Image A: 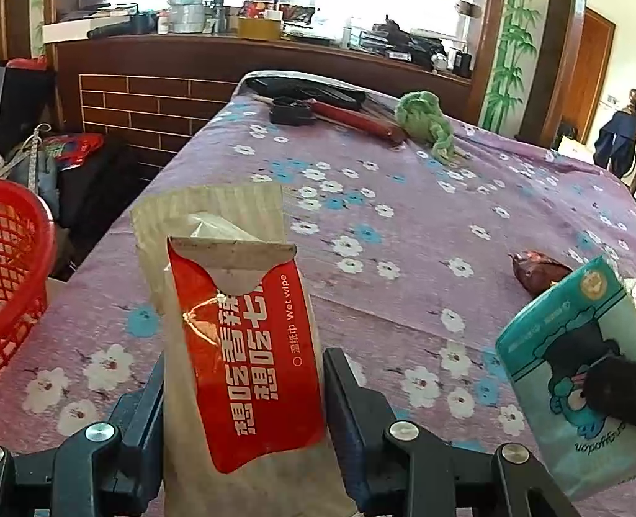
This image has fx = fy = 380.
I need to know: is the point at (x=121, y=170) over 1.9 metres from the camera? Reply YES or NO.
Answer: NO
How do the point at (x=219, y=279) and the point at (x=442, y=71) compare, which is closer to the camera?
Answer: The nearer to the camera, of the point at (x=219, y=279) and the point at (x=442, y=71), is the point at (x=219, y=279).
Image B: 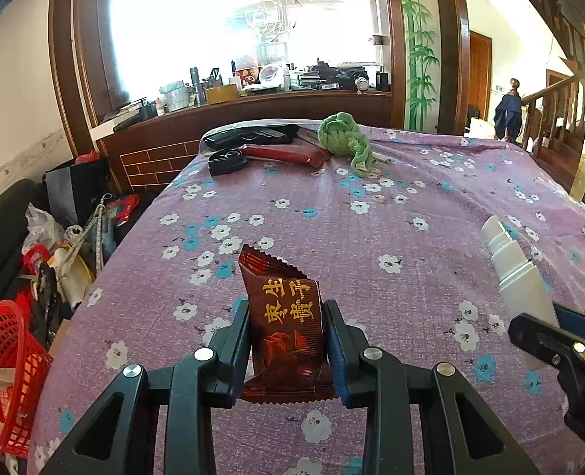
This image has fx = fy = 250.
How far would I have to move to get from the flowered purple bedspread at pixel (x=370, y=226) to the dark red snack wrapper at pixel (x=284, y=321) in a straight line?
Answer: The distance separating the flowered purple bedspread at pixel (x=370, y=226) and the dark red snack wrapper at pixel (x=284, y=321) is roughly 0.181 metres.
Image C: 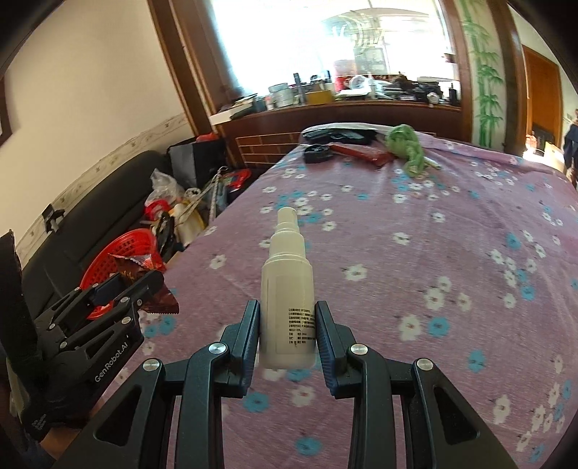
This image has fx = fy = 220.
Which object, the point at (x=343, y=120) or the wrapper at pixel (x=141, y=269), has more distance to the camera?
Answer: Comparing the wrapper at pixel (x=141, y=269) and the point at (x=343, y=120), the more distant object is the point at (x=343, y=120).
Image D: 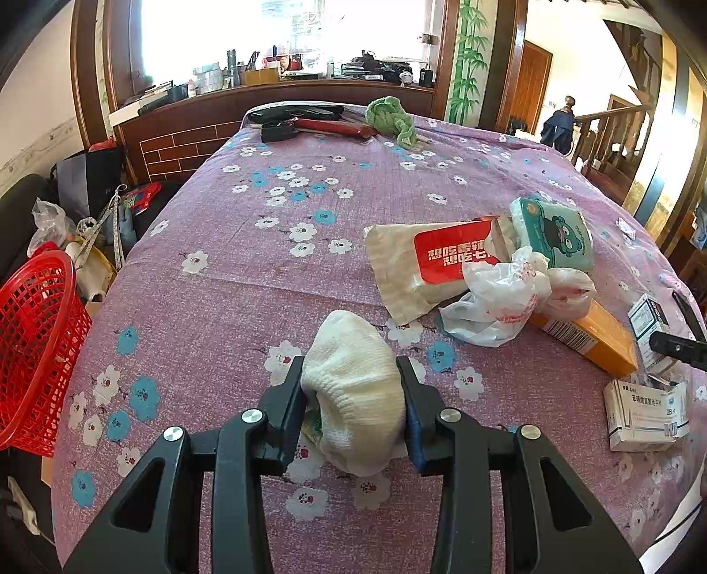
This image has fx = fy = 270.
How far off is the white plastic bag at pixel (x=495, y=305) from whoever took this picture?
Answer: The estimated depth of the white plastic bag at pixel (x=495, y=305) from the camera is 0.124 metres.
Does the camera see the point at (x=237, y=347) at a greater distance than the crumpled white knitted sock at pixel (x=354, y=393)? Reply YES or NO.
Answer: YES
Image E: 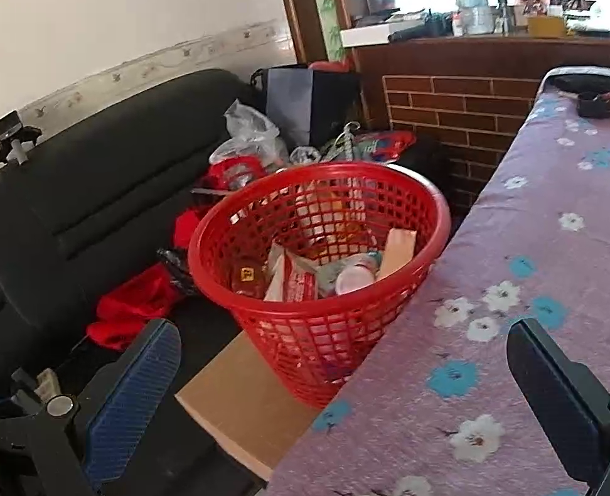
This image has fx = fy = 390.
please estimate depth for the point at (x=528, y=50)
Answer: Along the camera's viewing axis, the point at (x=528, y=50) is 0.741 metres out.
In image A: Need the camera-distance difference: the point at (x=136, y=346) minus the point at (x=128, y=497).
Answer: The additional distance from the camera to the point at (x=136, y=346), beyond the point at (x=128, y=497), is 0.114 metres.
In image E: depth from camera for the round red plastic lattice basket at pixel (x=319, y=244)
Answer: The round red plastic lattice basket at pixel (x=319, y=244) appears at a camera distance of 0.409 metres.
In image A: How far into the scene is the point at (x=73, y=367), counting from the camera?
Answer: The estimated depth of the point at (x=73, y=367) from the camera is 0.150 metres.
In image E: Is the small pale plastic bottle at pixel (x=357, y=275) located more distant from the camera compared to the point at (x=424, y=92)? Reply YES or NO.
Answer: NO
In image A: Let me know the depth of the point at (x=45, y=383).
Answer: The depth of the point at (x=45, y=383) is 0.139 metres.
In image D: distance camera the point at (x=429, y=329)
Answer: The point at (x=429, y=329) sits 0.161 metres from the camera.
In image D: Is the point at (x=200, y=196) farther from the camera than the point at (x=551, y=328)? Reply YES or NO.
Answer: YES
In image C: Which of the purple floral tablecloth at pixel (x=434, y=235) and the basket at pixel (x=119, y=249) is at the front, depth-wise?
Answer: In the depth comparison of the purple floral tablecloth at pixel (x=434, y=235) and the basket at pixel (x=119, y=249), the closer one is the purple floral tablecloth.
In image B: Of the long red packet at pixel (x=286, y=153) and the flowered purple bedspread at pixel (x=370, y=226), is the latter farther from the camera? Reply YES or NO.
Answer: NO
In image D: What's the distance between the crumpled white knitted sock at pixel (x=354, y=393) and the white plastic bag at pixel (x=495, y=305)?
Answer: distance from the crumpled white knitted sock at pixel (x=354, y=393) to the white plastic bag at pixel (x=495, y=305) is roughly 0.088 metres
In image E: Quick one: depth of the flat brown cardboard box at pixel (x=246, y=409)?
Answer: The range from the camera to the flat brown cardboard box at pixel (x=246, y=409) is 0.378 metres.
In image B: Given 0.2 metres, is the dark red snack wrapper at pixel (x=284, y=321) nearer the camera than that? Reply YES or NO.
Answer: YES
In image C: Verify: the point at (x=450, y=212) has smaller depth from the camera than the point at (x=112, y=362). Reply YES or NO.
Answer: NO
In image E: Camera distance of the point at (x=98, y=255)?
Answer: Along the camera's viewing axis, the point at (x=98, y=255) is 0.921 metres out.
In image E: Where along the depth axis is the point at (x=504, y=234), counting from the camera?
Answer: The camera is separated from the point at (x=504, y=234) by 0.274 metres.
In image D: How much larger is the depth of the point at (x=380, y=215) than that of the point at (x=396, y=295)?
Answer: Relative to the point at (x=396, y=295), the point at (x=380, y=215) is further back by 0.074 metres.
